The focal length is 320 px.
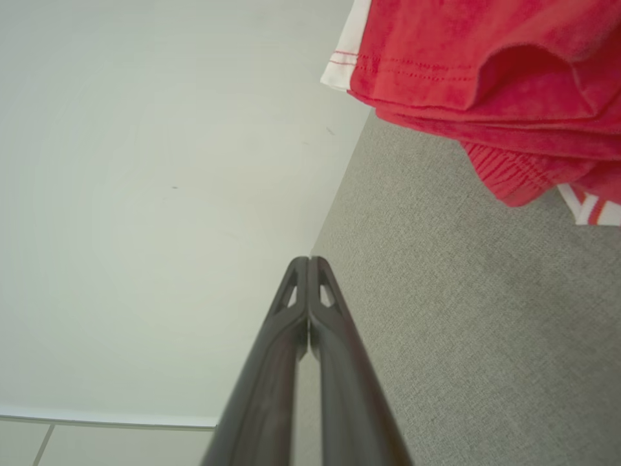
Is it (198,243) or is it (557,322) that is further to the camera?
(198,243)

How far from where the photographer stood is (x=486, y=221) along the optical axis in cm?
16.4

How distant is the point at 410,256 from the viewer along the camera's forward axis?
220 millimetres

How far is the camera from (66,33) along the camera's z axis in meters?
0.437

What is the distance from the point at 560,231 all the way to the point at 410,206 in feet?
0.367

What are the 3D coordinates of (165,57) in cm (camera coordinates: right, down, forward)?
(-21.4, -25.8, 46.4)

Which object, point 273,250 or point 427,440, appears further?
point 273,250

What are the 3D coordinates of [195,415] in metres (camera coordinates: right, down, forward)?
(-0.383, 0.607, 1.050)

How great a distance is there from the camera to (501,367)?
0.470 feet

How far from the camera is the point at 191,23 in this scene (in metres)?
0.441

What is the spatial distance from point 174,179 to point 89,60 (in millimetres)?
212

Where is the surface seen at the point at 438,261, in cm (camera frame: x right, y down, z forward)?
(7.9, 1.8, 19.3)

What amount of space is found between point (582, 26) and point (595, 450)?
0.137 meters

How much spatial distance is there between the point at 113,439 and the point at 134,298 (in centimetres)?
54.0

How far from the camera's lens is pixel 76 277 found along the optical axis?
2.279 ft

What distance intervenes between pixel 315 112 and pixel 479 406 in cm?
47.5

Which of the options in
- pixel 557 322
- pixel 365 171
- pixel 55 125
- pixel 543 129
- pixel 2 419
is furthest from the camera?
pixel 2 419

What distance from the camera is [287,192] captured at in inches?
23.94

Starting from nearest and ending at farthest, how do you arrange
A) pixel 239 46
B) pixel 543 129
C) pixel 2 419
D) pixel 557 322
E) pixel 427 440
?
1. pixel 543 129
2. pixel 557 322
3. pixel 427 440
4. pixel 239 46
5. pixel 2 419

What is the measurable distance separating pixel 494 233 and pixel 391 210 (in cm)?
10.7

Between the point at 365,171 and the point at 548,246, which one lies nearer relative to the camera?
the point at 548,246

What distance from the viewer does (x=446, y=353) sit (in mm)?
173

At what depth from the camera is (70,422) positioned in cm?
93.9
